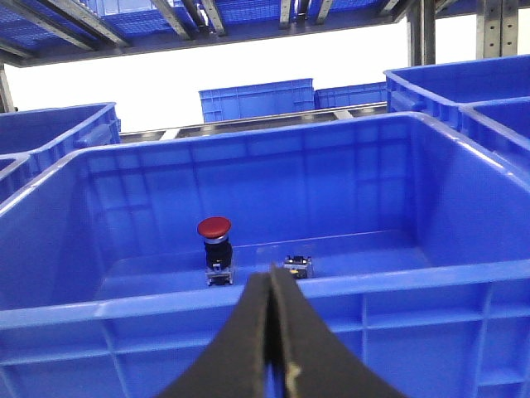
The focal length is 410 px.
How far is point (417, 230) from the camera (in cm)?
50.8
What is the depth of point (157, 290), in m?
0.49
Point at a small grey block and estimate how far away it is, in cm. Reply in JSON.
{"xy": [296, 265], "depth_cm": 45.0}
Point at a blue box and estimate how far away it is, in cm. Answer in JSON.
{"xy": [125, 306], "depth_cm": 21.6}
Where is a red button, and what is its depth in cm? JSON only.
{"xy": [214, 228], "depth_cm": 46.2}
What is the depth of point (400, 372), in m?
0.24
